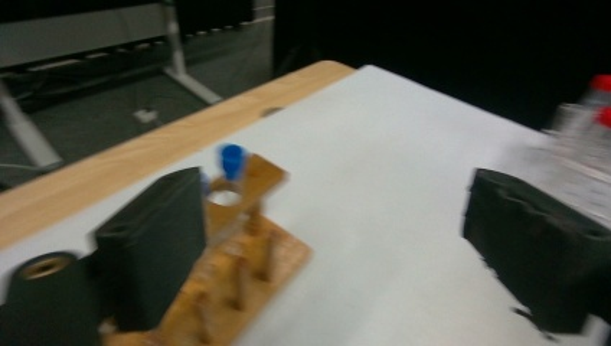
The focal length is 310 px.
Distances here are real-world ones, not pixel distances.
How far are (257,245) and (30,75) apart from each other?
1.979 m

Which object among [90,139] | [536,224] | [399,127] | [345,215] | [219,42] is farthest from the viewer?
[219,42]

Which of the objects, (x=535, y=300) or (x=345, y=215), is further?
(x=345, y=215)

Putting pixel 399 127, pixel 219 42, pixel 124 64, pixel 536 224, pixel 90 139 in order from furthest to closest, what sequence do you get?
pixel 219 42 > pixel 124 64 > pixel 90 139 > pixel 399 127 > pixel 536 224

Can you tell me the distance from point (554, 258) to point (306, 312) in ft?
0.692

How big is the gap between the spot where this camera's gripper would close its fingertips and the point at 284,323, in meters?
0.165

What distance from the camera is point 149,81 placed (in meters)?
1.704

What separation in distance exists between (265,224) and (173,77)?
1683mm

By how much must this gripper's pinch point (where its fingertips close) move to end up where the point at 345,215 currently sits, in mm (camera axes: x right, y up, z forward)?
(31, -36, 210)

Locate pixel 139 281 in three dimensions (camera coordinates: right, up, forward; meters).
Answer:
(-0.033, -0.022, 0.062)

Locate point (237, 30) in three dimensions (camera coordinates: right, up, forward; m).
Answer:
(-0.525, 1.095, 2.395)

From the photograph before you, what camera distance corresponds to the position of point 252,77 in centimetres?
185.9

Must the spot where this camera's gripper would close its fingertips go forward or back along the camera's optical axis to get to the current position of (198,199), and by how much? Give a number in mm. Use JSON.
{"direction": "back", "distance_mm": 29}

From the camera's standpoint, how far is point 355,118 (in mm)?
465

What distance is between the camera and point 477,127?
48.4 cm

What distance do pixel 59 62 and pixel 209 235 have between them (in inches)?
81.46

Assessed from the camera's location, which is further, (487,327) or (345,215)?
(345,215)

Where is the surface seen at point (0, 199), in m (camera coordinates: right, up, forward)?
(-0.312, -0.027, 0.318)

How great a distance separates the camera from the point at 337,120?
1.502ft

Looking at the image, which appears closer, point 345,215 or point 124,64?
point 345,215

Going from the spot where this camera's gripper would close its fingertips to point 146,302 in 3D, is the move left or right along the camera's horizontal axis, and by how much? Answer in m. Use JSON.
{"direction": "left", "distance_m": 0.043}

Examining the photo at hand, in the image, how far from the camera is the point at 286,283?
0.843 feet

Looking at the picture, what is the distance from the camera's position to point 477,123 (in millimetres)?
494

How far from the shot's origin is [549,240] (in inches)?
2.48

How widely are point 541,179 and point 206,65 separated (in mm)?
1904

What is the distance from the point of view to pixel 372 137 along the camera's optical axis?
43.4 cm
